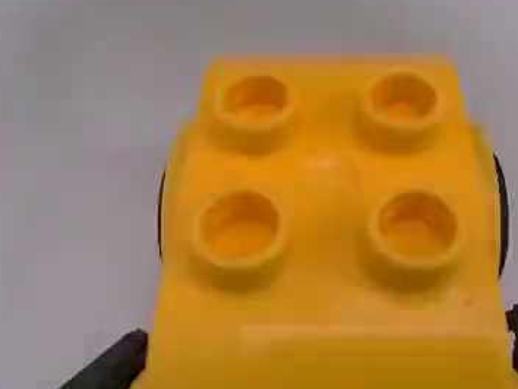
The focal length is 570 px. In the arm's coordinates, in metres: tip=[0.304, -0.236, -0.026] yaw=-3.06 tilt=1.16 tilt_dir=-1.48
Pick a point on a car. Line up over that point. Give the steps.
Car: at (325, 280)
Spot straight below the gripper: (333, 359)
Offset right in the picture: about 0.001 m
Offset up in the picture: about -0.009 m (measured in the arm's xy plane; from this camera angle, the point appears above the landing spot)
Picture right, in the arm's axes = (cos(yaw), sin(yaw)) = (cos(-3.06), sin(-3.06)) = (-0.997, -0.082)
Picture up, in the arm's axes = (-sin(yaw), cos(yaw)) = (0.082, -0.997)
Move = offset right * picture right + offset up * picture up = 0.001 * (-0.997, -0.082) + (-0.009) * (0.082, -0.997) = (-0.002, 0.009) m
Goal = tip + move = (0.304, -0.236) + (-0.002, 0.009) = (0.302, -0.227) m
Length of the move = sqrt((-0.002)^2 + 0.009^2) = 0.009 m
Lined up before the move (within 0.02 m)? 0.009 < 0.02, so yes
